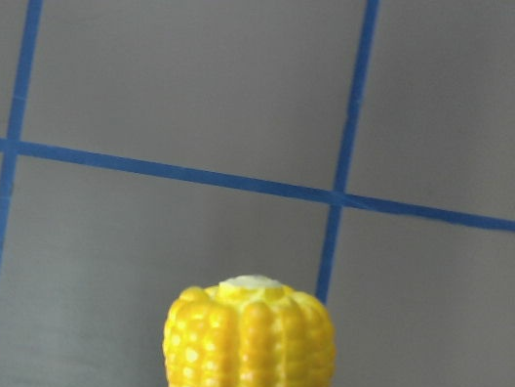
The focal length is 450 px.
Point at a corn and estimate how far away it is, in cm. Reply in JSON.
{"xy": [249, 347], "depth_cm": 11.1}
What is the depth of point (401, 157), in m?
0.333
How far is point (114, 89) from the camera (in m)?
0.318
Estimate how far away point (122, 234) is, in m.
0.323
